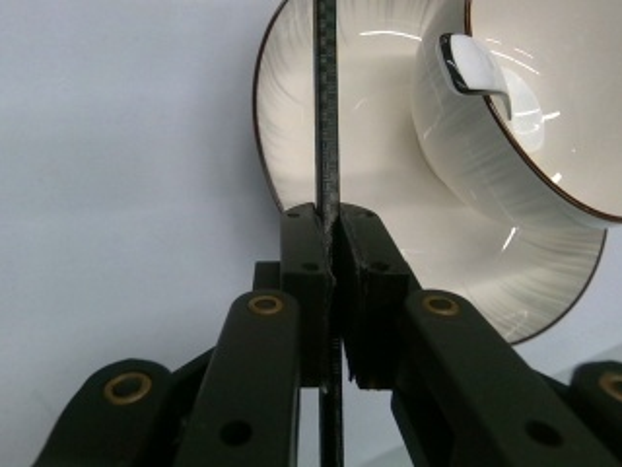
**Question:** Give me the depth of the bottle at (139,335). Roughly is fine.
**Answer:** I don't see the bottle anywhere in the frame.

**Question:** Check whether the distance from the camera to pixel (306,199) is below 3 inches. Yes or no?
**Answer:** no

**Question:** Where in the image do you see a plate, and how far from the camera (in inches)?
**Answer:** (378,183), 8 inches

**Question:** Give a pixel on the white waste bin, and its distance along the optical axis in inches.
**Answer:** No white waste bin in view, so I can't say.

